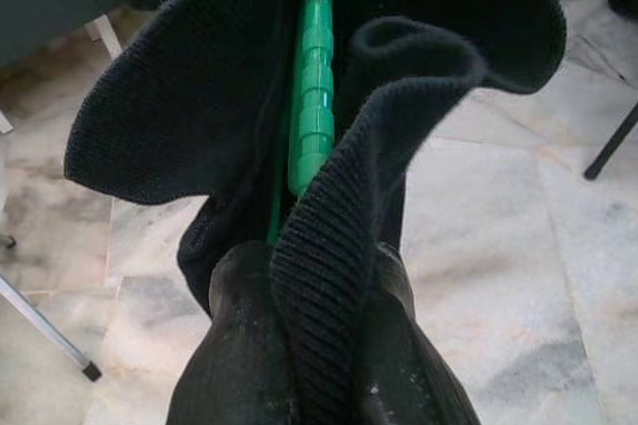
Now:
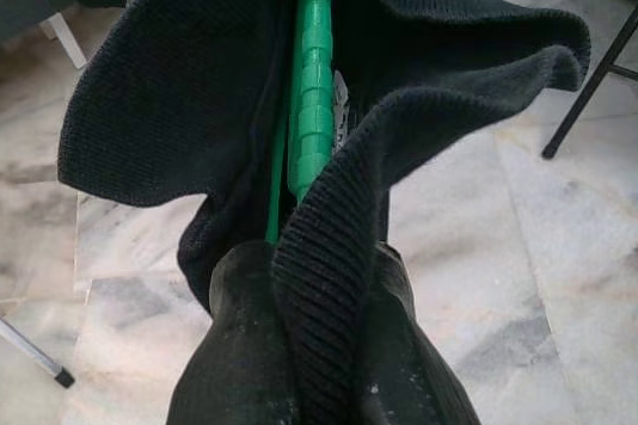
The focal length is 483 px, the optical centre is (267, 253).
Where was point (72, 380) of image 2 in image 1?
[99, 374]
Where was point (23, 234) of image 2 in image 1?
[58, 228]
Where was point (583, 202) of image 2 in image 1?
[626, 225]
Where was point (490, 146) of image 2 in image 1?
[530, 164]
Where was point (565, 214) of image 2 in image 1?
[606, 237]
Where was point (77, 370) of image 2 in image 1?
[104, 365]
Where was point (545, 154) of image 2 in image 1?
[587, 175]
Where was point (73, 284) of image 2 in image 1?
[104, 280]
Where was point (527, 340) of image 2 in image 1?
[562, 364]
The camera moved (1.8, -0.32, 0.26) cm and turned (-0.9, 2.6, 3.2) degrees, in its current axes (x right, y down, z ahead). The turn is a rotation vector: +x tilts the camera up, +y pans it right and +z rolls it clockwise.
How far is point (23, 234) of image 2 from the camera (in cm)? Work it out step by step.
In image 1: (58, 228)
Lens distortion: small
With the camera's turn undone = (58, 228) rotated by (0.9, -2.6, -3.2) degrees = (30, 232)
Parallax in x = 30 - 23 = 7 px, too small to triangulate
Estimated depth ≈ 113.1 cm
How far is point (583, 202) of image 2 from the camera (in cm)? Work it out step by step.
In image 1: (626, 225)
Lens distortion: small
With the camera's turn undone = (626, 225) rotated by (0.9, -2.6, -3.2) degrees = (591, 200)
Parallax in x = 591 - 583 = 8 px, too small to triangulate
Estimated depth ≈ 90.9 cm
